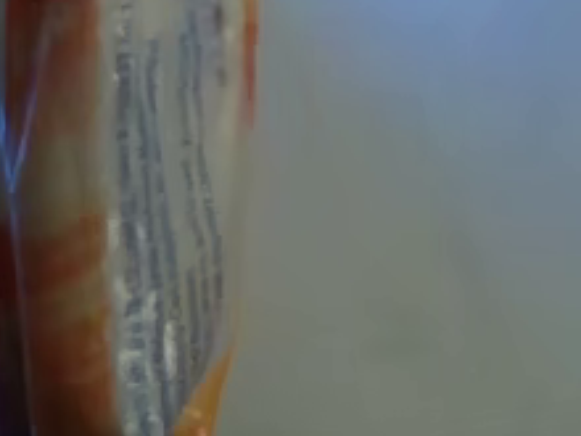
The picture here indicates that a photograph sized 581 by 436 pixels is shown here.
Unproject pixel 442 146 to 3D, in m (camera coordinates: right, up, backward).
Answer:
(0.035, 0.017, -0.221)

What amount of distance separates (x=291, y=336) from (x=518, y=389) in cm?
6.9

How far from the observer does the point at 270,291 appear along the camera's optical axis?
0.27 meters

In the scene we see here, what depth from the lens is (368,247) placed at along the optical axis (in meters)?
0.25

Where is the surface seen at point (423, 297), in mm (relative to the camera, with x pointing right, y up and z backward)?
(36, -22, -261)

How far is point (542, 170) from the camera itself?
22.4 cm

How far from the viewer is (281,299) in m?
0.27

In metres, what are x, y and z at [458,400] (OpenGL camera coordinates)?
(0.050, -0.057, -0.295)

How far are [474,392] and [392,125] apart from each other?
0.361ft

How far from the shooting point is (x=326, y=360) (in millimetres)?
288

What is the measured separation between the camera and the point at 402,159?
0.23 m

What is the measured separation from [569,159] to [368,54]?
54 mm

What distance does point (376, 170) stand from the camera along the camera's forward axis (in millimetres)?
229

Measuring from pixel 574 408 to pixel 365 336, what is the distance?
0.07 m

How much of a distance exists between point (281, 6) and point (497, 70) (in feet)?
0.16

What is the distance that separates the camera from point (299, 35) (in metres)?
0.20

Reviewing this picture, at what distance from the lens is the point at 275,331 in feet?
0.92
